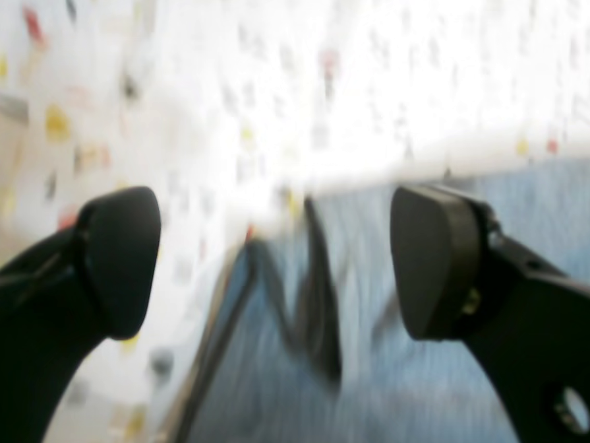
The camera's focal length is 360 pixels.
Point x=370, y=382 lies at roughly 21 cm from the camera.
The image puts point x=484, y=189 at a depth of 24 cm.
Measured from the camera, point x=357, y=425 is 20 cm away.
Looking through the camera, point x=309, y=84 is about 22 cm away.
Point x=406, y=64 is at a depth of 23 cm.
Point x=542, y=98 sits 26 cm from the camera.
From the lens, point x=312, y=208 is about 21 cm away.
